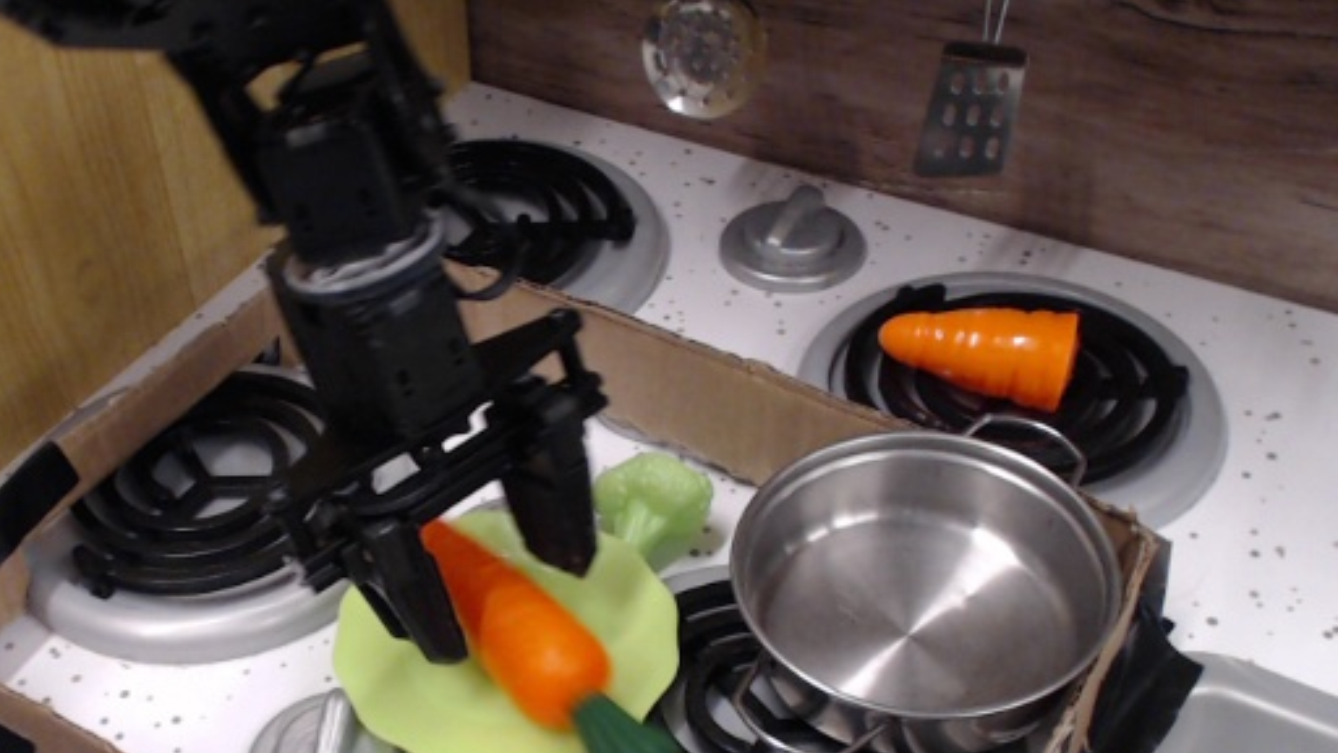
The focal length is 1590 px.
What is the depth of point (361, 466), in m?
0.392
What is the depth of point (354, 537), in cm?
40.0
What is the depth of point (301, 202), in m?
0.367
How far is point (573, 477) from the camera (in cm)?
42.3
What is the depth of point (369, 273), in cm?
36.6
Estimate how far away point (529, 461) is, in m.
0.427
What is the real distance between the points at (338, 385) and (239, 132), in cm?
7.0
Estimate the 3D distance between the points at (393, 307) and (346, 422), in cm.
4.3
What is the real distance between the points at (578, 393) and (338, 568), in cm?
8.2
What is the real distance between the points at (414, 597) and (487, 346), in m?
0.071
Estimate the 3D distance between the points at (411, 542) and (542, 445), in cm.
4.4
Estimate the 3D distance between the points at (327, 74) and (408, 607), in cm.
13.3
